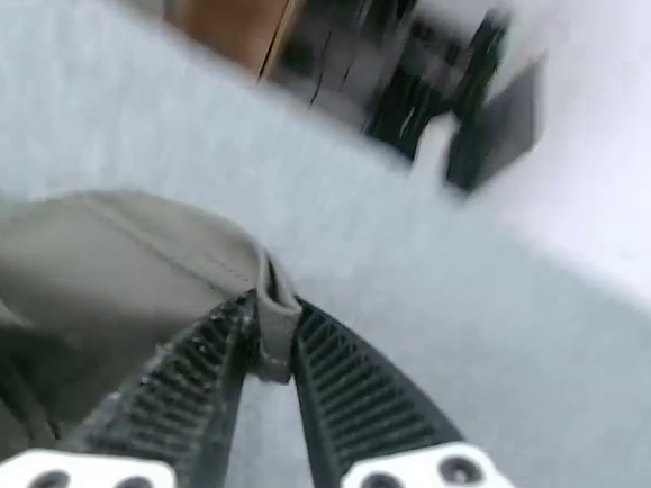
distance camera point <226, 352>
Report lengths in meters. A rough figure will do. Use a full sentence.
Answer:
The z-distance from the camera to point <226, 352> is 0.11 m.
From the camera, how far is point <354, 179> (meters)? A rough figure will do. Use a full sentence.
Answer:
The estimated depth of point <354, 179> from the camera is 0.43 m.
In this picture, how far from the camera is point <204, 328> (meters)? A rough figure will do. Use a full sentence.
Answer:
Relative to the camera, point <204, 328> sits at a depth of 0.11 m.
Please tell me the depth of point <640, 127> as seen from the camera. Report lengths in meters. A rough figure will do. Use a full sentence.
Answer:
Point <640, 127> is at a depth of 0.68 m.
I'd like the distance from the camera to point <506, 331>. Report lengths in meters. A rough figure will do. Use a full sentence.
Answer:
The estimated depth of point <506, 331> from the camera is 0.42 m.
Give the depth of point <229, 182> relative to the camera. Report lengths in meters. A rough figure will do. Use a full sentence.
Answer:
As far as I can tell, point <229, 182> is 0.39 m from the camera.
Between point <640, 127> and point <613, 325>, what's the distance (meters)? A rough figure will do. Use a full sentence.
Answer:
The Euclidean distance from point <640, 127> to point <613, 325> measures 0.36 m.
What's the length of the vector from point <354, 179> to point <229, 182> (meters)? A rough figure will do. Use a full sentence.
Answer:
The segment joining point <354, 179> and point <229, 182> has a length of 0.11 m.
